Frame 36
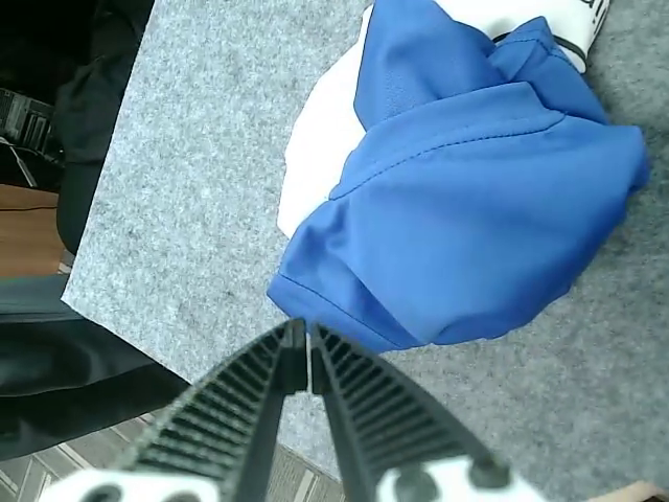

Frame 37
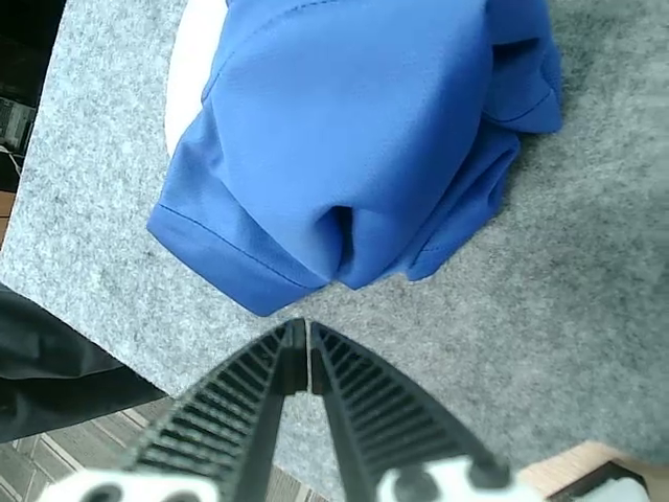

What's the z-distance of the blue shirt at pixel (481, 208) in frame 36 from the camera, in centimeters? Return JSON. {"value_cm": 17.5}
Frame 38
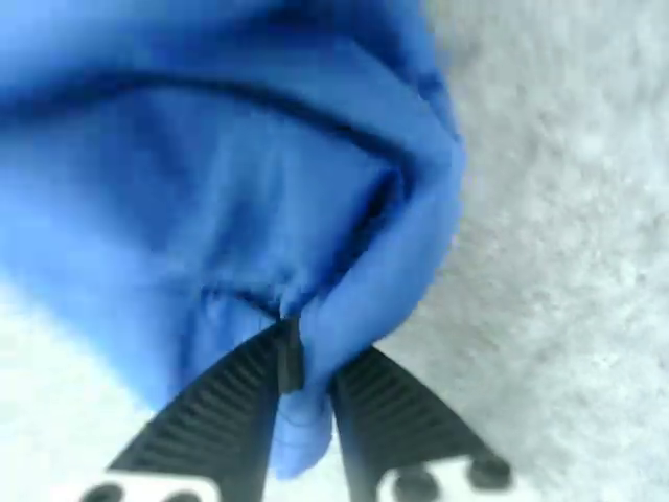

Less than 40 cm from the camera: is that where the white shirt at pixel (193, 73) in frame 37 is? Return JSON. {"value": true}
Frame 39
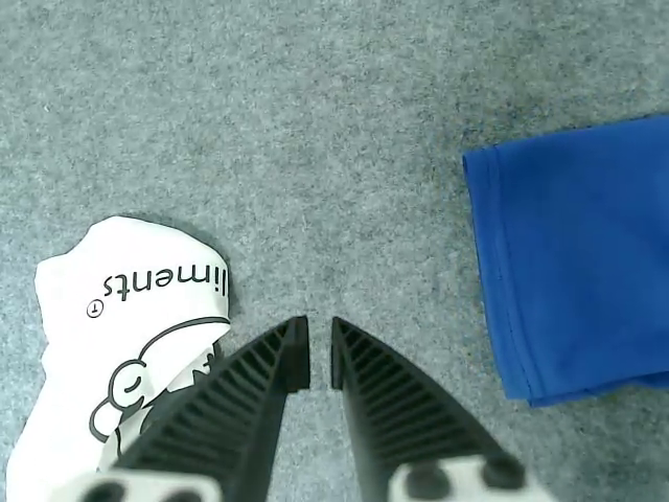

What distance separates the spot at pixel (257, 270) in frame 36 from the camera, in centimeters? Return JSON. {"value_cm": 33.6}
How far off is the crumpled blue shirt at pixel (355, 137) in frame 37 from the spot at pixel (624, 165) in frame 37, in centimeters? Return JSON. {"value_cm": 13.1}
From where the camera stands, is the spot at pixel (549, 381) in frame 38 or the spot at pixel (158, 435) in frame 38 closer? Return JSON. {"value": "spot at pixel (158, 435) in frame 38"}
